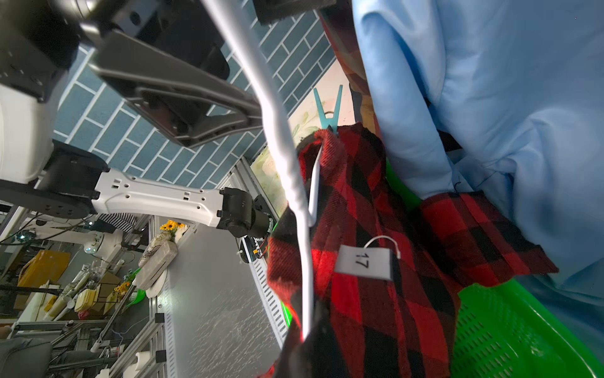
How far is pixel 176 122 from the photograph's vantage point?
141 mm

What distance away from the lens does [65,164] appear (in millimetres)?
298

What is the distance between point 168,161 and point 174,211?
324 millimetres

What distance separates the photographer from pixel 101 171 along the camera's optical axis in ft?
1.10

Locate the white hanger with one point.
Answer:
[277,131]

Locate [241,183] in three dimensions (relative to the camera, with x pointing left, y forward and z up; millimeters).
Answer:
(201, 679, 33)

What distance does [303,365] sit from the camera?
6.2 cm

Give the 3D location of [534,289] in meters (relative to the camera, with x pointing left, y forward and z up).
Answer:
(-0.272, 0.250, -0.104)

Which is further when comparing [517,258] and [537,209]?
[537,209]

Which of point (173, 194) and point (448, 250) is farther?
point (173, 194)

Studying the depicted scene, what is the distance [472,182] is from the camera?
27.6 cm

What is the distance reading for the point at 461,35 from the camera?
13.7cm

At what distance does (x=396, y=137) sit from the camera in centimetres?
18.7

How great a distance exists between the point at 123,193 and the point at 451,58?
44.8cm

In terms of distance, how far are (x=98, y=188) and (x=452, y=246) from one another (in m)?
0.49

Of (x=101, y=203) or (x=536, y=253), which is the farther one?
(x=101, y=203)

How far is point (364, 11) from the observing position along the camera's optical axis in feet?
0.36
